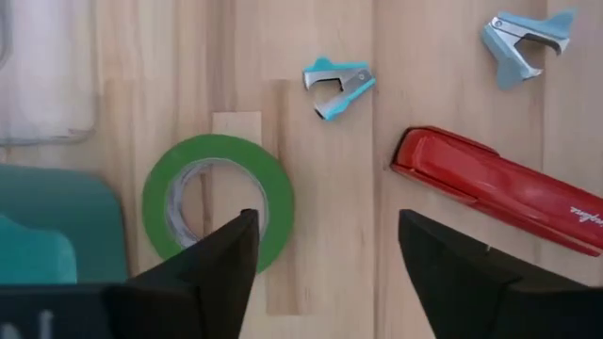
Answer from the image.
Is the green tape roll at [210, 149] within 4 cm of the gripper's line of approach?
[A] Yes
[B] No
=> B
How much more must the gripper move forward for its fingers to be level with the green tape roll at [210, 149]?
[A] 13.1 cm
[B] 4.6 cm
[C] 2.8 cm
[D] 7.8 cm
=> A
